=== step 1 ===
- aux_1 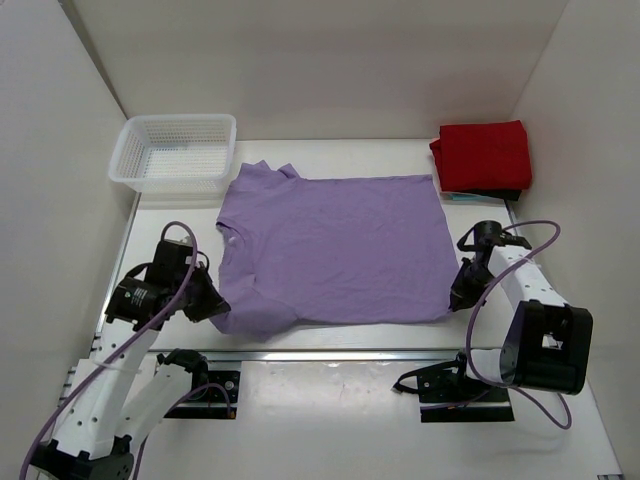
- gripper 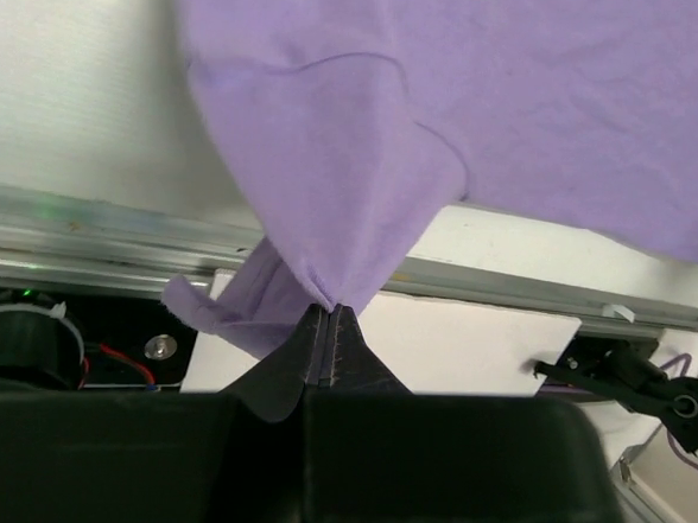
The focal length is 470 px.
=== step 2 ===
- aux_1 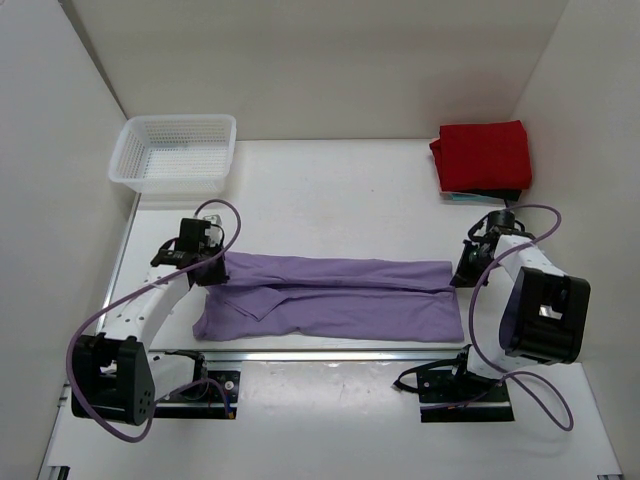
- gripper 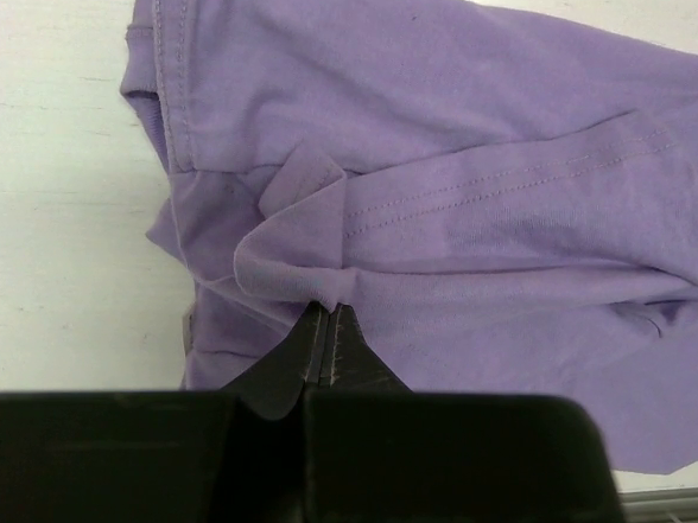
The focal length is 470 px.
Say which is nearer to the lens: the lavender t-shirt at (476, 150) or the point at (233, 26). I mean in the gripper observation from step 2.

point at (233, 26)

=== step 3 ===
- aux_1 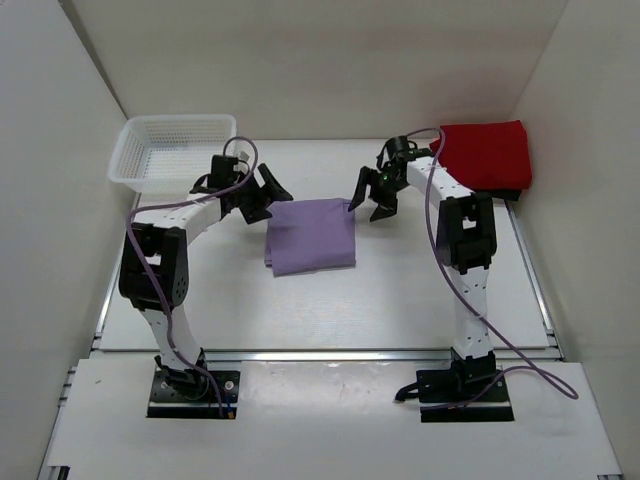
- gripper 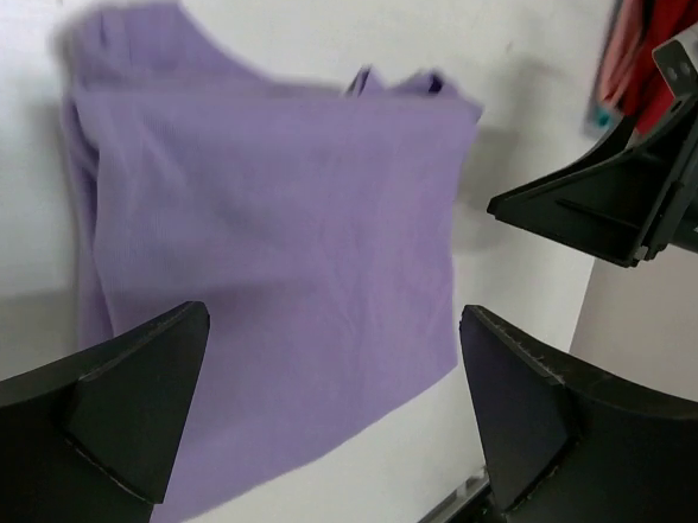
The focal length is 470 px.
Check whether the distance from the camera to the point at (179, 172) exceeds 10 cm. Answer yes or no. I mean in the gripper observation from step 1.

Yes.

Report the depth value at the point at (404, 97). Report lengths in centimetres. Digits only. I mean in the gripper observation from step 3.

26.3

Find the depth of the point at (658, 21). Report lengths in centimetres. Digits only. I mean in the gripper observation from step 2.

18.3

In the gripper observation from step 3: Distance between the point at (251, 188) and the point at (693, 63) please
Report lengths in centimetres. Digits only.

31.5

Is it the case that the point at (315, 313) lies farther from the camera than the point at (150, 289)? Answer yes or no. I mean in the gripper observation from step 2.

No.

